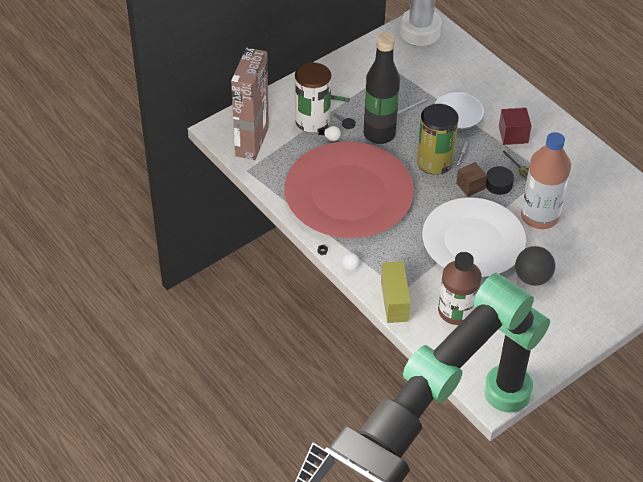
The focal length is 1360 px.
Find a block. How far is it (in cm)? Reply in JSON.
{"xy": [514, 126], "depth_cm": 246.8}
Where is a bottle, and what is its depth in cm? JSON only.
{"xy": [546, 184], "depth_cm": 228.7}
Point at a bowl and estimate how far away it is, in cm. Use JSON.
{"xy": [464, 108], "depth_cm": 255.5}
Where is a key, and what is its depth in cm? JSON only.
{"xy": [346, 121], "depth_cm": 253.1}
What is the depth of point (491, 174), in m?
2.425
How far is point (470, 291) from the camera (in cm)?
217.4
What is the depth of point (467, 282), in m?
2.166
